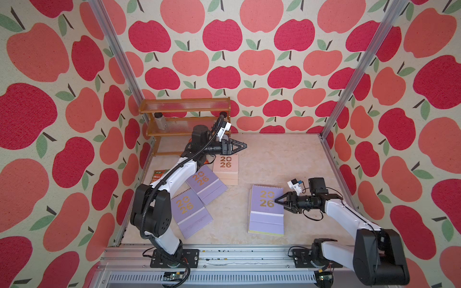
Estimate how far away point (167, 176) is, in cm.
53.1
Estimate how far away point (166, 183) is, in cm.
50.5
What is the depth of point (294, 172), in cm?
104.4
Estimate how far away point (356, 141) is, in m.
0.957
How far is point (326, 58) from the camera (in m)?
0.890
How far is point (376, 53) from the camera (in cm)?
82.8
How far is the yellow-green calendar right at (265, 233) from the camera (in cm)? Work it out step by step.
Real span ≈ 16.3 cm
Edge pixels: (247, 231), (283, 235)
Span in pixels = √((283 − 247)² + (235 − 231)²) = 36 px
Focal length ≈ 180 px
Depth = focal length × real span / span in pixels = 180 × 16.3 / 36 = 81.5 cm
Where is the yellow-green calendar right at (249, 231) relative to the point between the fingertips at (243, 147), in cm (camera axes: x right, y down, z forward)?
2.8, 38.3, 3.4
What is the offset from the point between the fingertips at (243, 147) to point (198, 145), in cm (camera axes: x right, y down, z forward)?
-17.9, -0.4, -9.3
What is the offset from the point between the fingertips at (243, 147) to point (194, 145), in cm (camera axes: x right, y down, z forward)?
-19.6, -0.3, -8.4
